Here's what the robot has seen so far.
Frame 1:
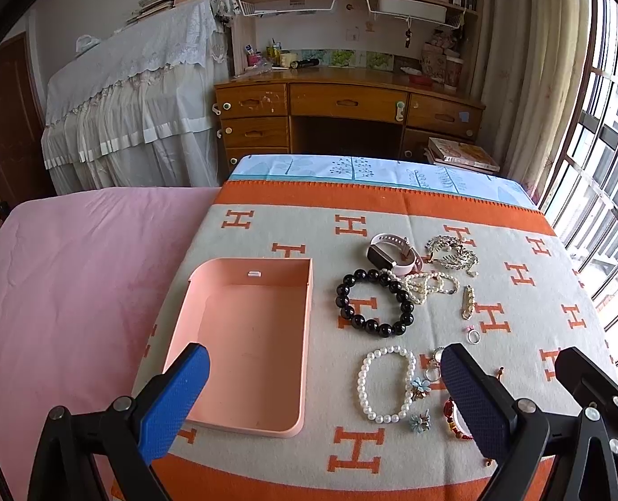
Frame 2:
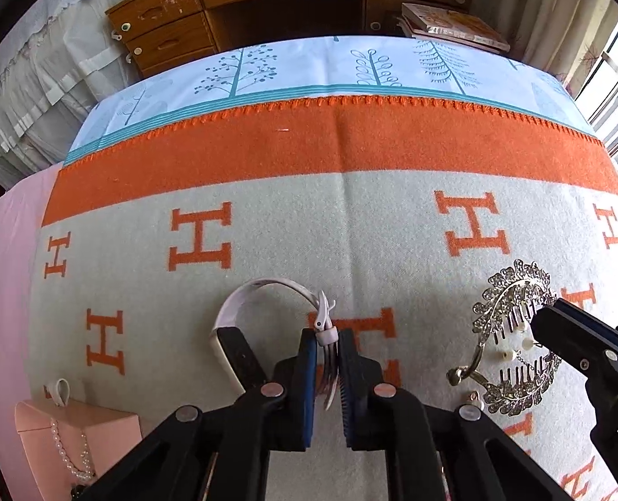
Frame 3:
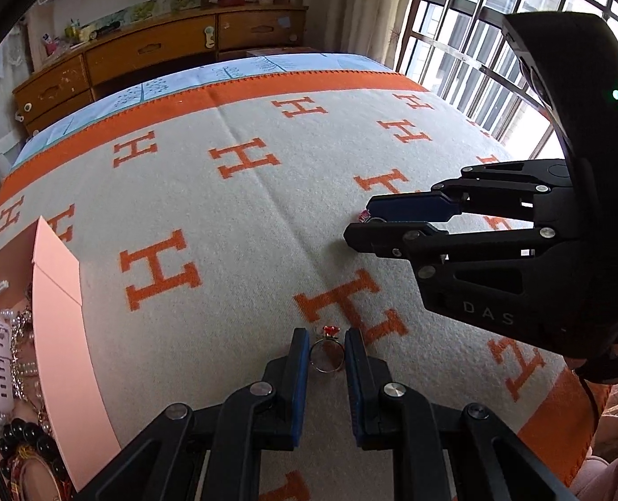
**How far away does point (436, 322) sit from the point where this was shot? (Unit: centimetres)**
14.0

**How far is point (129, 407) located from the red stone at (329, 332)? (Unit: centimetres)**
11.0

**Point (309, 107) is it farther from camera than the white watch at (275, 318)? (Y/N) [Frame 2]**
Y

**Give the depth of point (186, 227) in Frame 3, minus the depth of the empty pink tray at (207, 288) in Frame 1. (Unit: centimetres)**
-14.4

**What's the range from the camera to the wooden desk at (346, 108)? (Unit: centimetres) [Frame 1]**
103.5

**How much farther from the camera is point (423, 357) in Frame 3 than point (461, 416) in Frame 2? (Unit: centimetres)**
6.9

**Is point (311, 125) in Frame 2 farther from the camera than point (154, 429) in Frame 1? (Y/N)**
Y

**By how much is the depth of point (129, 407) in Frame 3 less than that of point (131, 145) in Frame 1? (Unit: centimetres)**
103.9

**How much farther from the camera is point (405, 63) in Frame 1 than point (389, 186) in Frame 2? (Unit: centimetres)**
106.4

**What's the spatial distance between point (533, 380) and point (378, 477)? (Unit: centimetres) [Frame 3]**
12.1

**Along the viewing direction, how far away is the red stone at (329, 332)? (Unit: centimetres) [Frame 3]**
12.8

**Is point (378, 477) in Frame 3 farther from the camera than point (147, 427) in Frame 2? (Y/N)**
N

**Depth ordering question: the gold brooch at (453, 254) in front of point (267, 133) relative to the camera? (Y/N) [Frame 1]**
Y

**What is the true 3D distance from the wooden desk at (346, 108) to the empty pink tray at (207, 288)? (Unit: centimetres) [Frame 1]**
100.5

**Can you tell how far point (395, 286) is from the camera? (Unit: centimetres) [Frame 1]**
30.7

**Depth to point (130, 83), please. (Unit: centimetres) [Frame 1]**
98.3

